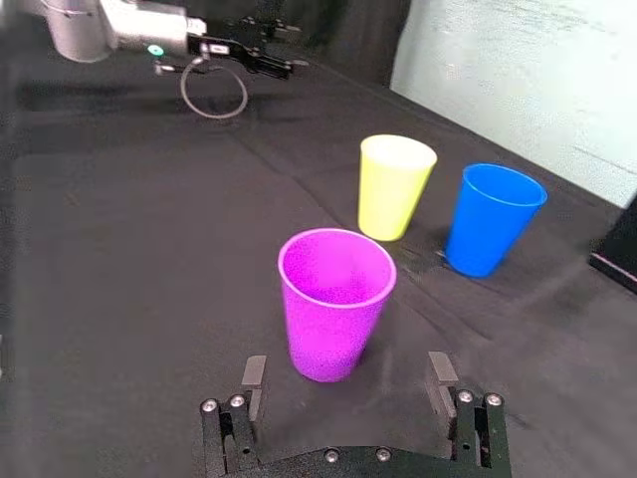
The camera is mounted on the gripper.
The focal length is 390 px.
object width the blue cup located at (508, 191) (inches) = 2.1
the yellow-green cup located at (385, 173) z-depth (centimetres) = 31.9
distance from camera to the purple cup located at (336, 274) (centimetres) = 24.7
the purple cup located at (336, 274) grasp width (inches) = 2.2
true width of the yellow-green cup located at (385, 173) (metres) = 0.054
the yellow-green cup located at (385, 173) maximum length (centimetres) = 9.5
